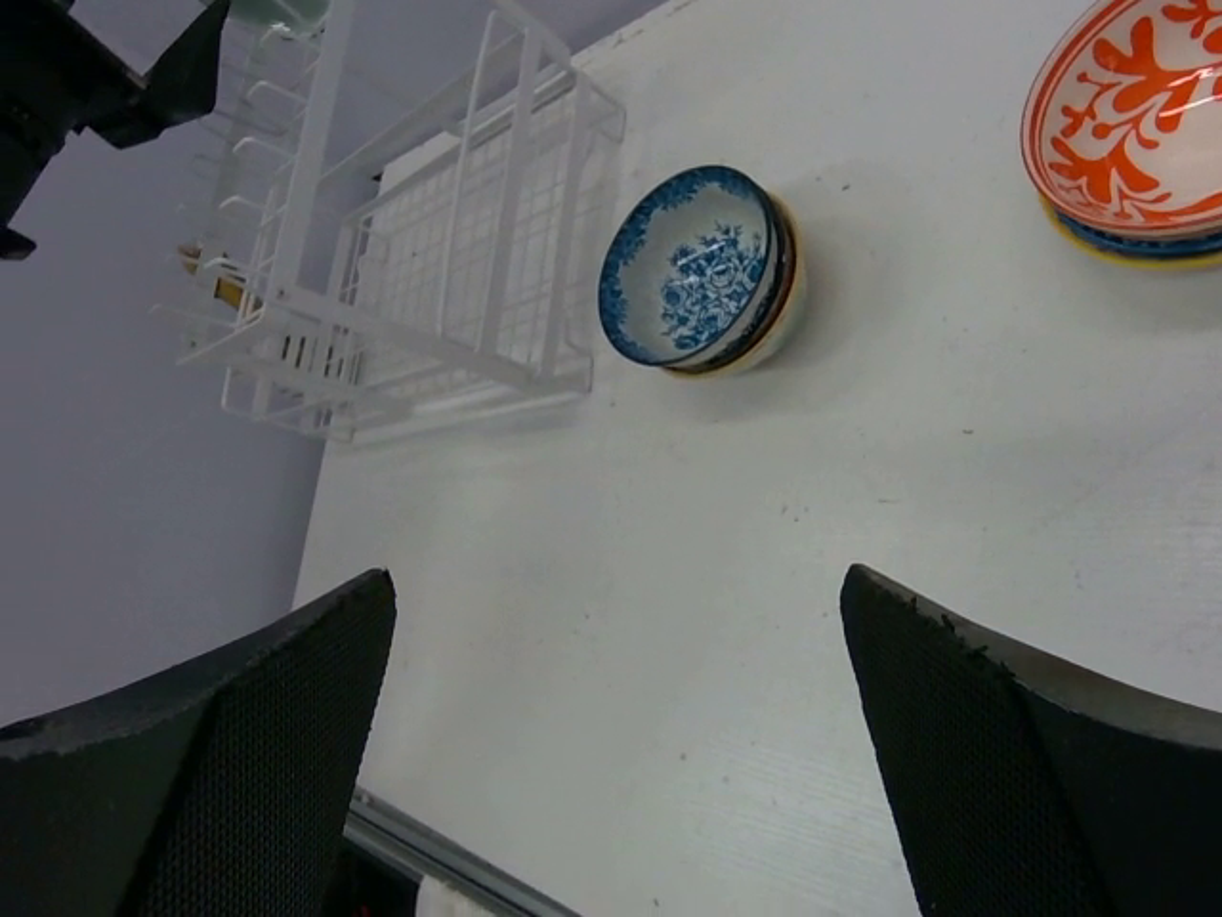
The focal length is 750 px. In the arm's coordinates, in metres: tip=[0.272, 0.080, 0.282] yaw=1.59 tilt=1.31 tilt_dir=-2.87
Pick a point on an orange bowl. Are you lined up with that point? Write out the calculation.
Orange bowl: at (1137, 125)
Spot straight below the gripper: (1038, 652)
Error right in the image: about 0.087 m
Error up in the image: about 0.207 m
Image right, in the arm's axes = (cos(yaw), sin(yaw)) = (cos(1.59), sin(1.59)) = (-0.019, 1.000)
Image up, in the arm's axes = (-sin(yaw), cos(yaw)) = (-1.000, -0.019)
Move = error right * image right + error up * image up = 0.087 * (-0.019, 1.000) + 0.207 * (-1.000, -0.019) = (-0.209, 0.083) m
Target = tip + move = (0.272, 0.080) + (-0.209, 0.083) = (0.063, 0.163) m
Distance to move = sqrt((-0.209)^2 + 0.083^2) = 0.225 m
Lined up (within 0.02 m)? 0.225 >= 0.02, so no
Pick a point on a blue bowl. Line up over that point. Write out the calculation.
Blue bowl: at (697, 268)
Spot straight below the gripper: (1038, 652)
Error right in the image: about -0.142 m
Error up in the image: about 0.241 m
Image right, in the arm's axes = (cos(yaw), sin(yaw)) = (cos(1.59), sin(1.59)) = (-0.019, 1.000)
Image up, in the arm's axes = (-sin(yaw), cos(yaw)) = (-1.000, -0.019)
Move = error right * image right + error up * image up = -0.142 * (-0.019, 1.000) + 0.241 * (-1.000, -0.019) = (-0.238, -0.147) m
Target = tip + move = (0.272, 0.080) + (-0.238, -0.147) = (0.034, -0.067) m
Distance to move = sqrt((-0.238)^2 + (-0.147)^2) = 0.280 m
Lined up already (within 0.02 m)? 0.280 >= 0.02, so no
